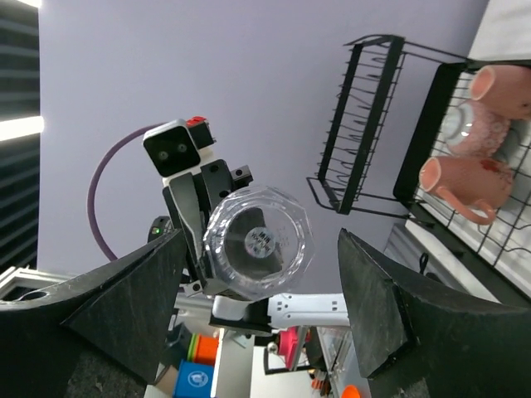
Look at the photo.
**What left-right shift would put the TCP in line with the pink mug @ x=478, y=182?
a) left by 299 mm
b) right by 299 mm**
b) right by 299 mm

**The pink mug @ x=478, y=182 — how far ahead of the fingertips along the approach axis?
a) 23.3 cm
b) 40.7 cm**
a) 23.3 cm

